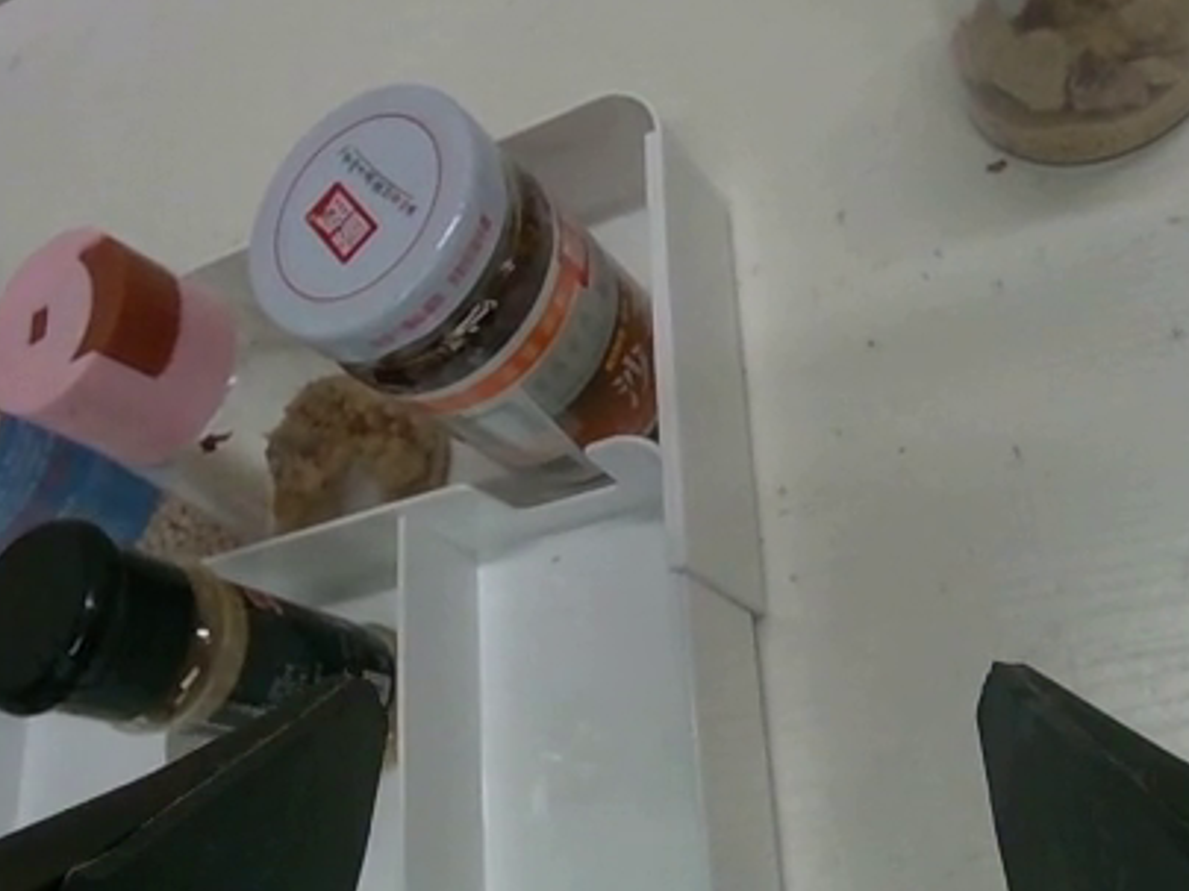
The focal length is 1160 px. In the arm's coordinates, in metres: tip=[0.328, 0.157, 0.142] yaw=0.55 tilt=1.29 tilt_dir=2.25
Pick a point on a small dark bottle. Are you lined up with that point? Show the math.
Small dark bottle: at (95, 627)
Going straight down, the gripper lands at: (944, 826)
Offset right in the picture ~ -0.134 m
Offset up in the picture ~ 0.034 m
Picture right, in the arm's axes = (cos(yaw), sin(yaw)) = (cos(0.55), sin(0.55)) = (0.853, 0.523)
Picture up, in the arm's axes = (-sin(yaw), cos(yaw)) = (-0.523, 0.853)
Move = offset right * picture right + offset up * picture up = -0.134 * (0.853, 0.523) + 0.034 * (-0.523, 0.853) = (-0.132, -0.041) m
New position = tip + move = (0.328, 0.157) + (-0.132, -0.041) = (0.196, 0.116) m
Distance to move = sqrt((-0.132)**2 + (-0.041)**2) = 0.138 m
Lined up (within 0.02 m)? 0.138 >= 0.02, so no
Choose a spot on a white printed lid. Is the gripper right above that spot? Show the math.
White printed lid: at (381, 216)
Going straight down, the gripper lands at: (944, 826)
Offset right in the picture ~ -0.078 m
Offset up in the picture ~ 0.116 m
Picture right, in the arm's axes = (cos(yaw), sin(yaw)) = (cos(0.55), sin(0.55)) = (0.853, 0.523)
Picture up, in the arm's axes = (-sin(yaw), cos(yaw)) = (-0.523, 0.853)
Move = offset right * picture right + offset up * picture up = -0.078 * (0.853, 0.523) + 0.116 * (-0.523, 0.853) = (-0.127, 0.058) m
New position = tip + move = (0.328, 0.157) + (-0.127, 0.058) = (0.201, 0.215) m
Distance to move = sqrt((-0.127)**2 + 0.058**2) = 0.140 m
Lined up (within 0.02 m)? 0.140 >= 0.02, so no
